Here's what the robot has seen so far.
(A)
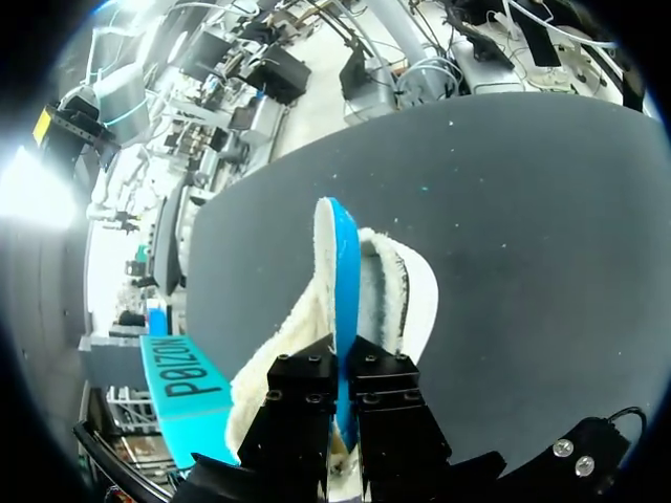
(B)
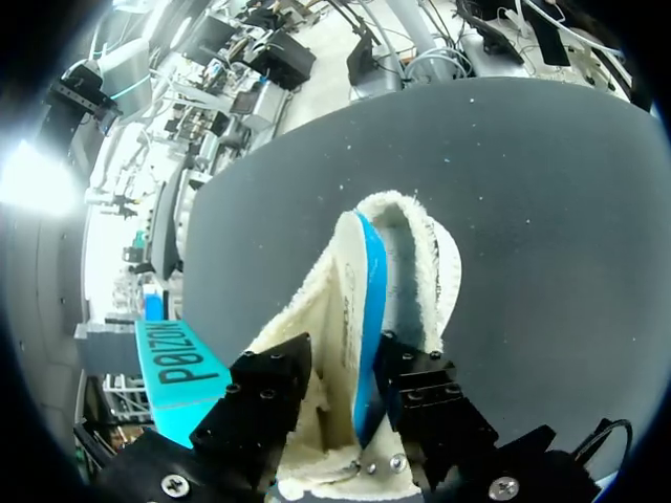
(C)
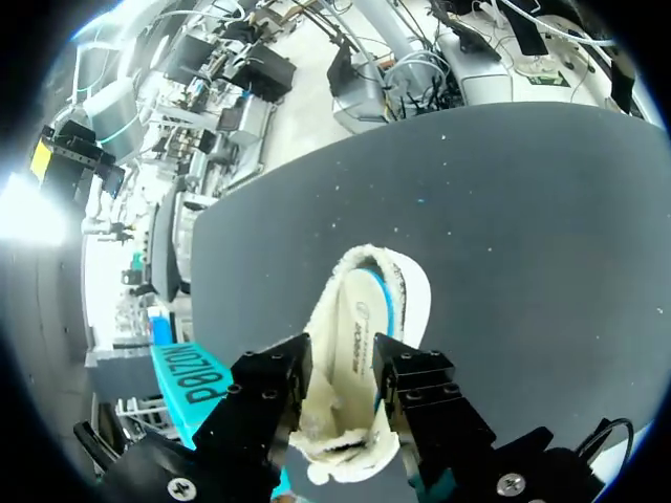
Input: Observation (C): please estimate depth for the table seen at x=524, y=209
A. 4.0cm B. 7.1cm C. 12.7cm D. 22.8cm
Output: C.
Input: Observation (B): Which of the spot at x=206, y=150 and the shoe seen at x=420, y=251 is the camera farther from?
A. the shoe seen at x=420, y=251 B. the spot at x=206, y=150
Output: B.
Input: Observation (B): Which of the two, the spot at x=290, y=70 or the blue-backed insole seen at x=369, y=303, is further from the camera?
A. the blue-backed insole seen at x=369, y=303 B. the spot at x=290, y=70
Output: B.
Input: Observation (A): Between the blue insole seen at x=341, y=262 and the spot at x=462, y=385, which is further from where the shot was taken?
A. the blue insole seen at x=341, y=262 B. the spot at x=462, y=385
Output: B.
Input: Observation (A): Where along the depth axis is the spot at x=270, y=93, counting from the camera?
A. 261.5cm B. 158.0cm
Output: B.
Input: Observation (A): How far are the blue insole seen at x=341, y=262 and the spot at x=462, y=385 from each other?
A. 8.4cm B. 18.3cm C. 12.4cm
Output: C.
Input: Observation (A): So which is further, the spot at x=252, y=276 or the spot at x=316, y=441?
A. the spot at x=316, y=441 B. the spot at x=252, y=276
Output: B.
